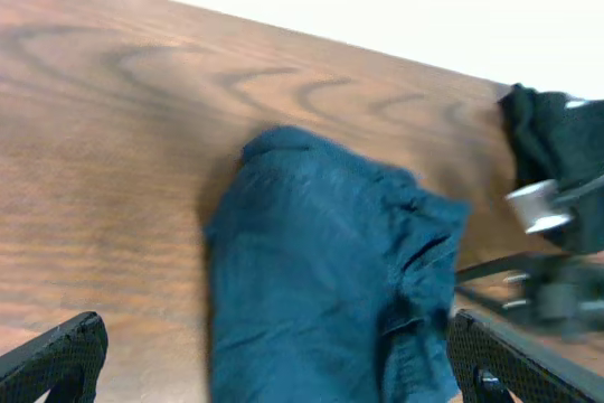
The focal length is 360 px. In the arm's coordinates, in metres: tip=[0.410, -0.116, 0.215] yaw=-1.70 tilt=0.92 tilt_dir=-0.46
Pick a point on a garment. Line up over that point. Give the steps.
Garment: at (333, 239)
Going straight down, the gripper lands at: (163, 344)
Gap right in the image ≈ 0.138 m
Gap up in the image ≈ 0.095 m
Image right, in the arm's axes = (cos(yaw), sin(yaw)) = (cos(-1.70), sin(-1.70)) = (-0.129, -0.992)
Image up, in the arm's axes = (-sin(yaw), cos(yaw)) = (0.992, -0.129)
Move = gap right * image right + gap up * image up = 0.138 * (-0.129, -0.992) + 0.095 * (0.992, -0.129) = (0.076, -0.149) m
Target = tip + move = (0.410, -0.116) + (0.076, -0.149) = (0.486, -0.265) m
Length of the move = sqrt(0.076^2 + (-0.149)^2) = 0.167 m
Lined up to begin with (within 0.02 m)? 0.167 >= 0.02, so no
